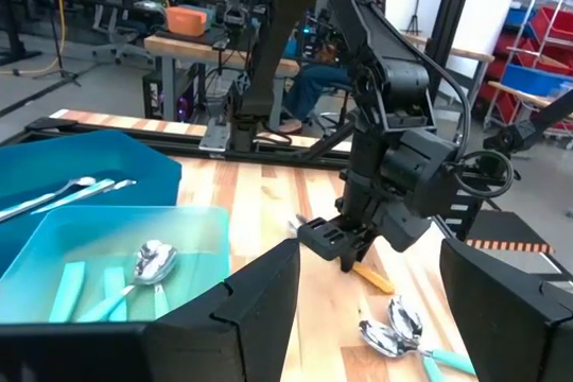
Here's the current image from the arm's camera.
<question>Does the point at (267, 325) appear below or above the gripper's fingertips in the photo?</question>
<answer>The point at (267, 325) appears below the gripper's fingertips in the photo.</answer>
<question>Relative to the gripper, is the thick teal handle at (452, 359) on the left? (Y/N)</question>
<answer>N</answer>
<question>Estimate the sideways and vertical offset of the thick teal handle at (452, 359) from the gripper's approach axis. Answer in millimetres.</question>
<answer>The gripper should go 112 mm right and 239 mm down.</answer>
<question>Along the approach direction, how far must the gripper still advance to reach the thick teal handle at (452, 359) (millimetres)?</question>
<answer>About 191 mm along the axis.</answer>
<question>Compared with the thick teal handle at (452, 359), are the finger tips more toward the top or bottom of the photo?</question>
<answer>The finger tips are closer to the top edge than the thick teal handle at (452, 359).</answer>
